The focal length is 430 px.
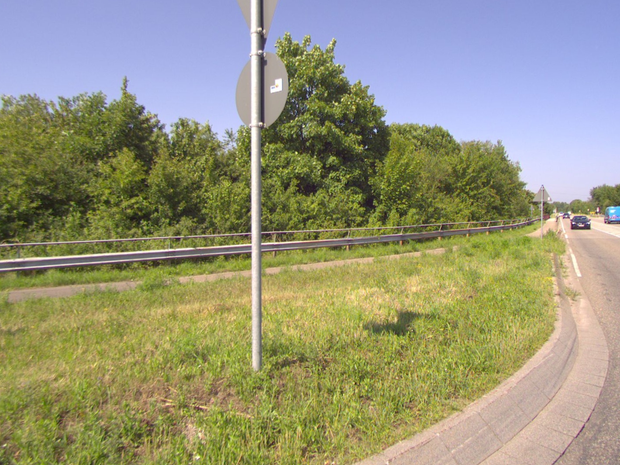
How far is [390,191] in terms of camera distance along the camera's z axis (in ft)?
78.8

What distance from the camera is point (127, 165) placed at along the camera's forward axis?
1537 centimetres

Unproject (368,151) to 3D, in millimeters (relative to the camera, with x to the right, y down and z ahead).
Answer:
(3534, -4691, 25854)

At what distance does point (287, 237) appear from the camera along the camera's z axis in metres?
18.6

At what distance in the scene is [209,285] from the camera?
410 inches

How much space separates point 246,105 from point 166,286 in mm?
7488

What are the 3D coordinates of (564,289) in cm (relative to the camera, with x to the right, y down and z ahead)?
(488, 106, 831)

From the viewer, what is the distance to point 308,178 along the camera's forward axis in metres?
22.3

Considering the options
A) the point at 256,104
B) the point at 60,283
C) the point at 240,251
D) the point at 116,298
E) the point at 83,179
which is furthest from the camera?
the point at 83,179

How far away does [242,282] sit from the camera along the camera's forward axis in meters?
10.5

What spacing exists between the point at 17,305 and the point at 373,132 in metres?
23.4

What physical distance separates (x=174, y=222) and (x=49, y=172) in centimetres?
480

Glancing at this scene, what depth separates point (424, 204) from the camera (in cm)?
2712

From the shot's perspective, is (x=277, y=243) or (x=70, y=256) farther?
(x=277, y=243)

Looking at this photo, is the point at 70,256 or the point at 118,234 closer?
the point at 70,256

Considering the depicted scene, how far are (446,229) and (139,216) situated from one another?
1830 cm

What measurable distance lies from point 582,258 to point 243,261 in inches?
464

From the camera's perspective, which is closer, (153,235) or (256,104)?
(256,104)

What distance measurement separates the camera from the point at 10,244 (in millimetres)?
11392

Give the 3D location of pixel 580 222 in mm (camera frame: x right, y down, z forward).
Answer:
(28536, -994, 45464)

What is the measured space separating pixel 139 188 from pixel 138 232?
3.26 metres

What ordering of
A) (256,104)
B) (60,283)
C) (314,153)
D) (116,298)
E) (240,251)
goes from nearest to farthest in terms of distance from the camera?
1. (256,104)
2. (116,298)
3. (60,283)
4. (240,251)
5. (314,153)

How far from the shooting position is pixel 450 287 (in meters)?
7.94
